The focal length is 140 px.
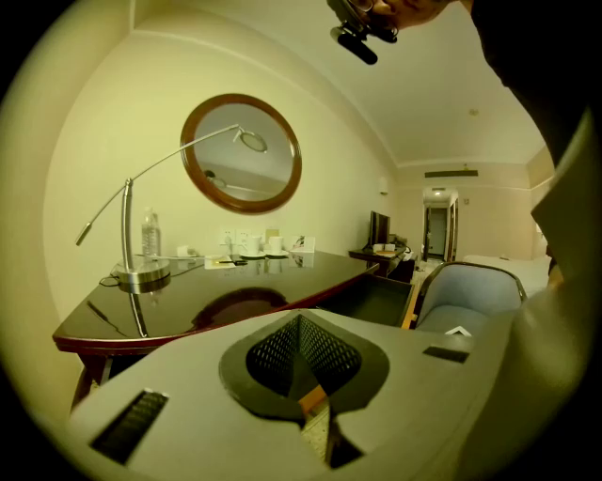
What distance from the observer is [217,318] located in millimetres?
224

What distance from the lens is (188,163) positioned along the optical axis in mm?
551

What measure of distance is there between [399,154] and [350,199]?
9.164 ft

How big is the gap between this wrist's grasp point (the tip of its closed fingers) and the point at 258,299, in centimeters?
25.1

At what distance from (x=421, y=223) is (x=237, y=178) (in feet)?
13.61

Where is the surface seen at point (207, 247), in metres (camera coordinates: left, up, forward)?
(0.467, -0.048, 0.671)

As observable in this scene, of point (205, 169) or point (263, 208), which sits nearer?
point (205, 169)

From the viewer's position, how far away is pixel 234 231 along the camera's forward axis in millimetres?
762

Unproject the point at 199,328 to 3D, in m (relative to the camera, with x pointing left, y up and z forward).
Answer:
(0.164, -0.152, 0.189)

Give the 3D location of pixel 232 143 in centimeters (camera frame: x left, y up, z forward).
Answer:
(36.9, 55.0, 68.9)

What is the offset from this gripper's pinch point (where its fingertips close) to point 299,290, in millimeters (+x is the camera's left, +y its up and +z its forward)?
(1, -95, 276)

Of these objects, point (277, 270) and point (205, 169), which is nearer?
point (277, 270)

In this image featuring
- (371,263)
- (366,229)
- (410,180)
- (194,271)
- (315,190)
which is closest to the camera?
(194,271)

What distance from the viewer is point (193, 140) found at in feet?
1.79

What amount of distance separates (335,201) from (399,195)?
10.127ft

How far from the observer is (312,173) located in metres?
1.12

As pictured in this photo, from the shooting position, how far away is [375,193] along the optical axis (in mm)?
2057

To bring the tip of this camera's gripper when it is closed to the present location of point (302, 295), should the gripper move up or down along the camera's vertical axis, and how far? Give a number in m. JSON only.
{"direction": "down", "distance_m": 0.099}

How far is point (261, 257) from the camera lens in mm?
722

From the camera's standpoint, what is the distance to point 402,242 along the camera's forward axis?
2.68m

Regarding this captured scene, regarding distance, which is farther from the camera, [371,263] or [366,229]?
[366,229]

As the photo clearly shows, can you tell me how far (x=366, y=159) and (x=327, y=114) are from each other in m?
0.93

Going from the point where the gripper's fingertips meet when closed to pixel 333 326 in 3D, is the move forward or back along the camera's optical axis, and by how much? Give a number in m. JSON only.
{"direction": "back", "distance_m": 0.036}

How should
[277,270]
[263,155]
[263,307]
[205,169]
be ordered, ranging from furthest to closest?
[263,155], [205,169], [277,270], [263,307]

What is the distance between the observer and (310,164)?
1.10 m

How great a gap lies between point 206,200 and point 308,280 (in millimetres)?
633

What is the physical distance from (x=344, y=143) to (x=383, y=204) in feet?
4.85
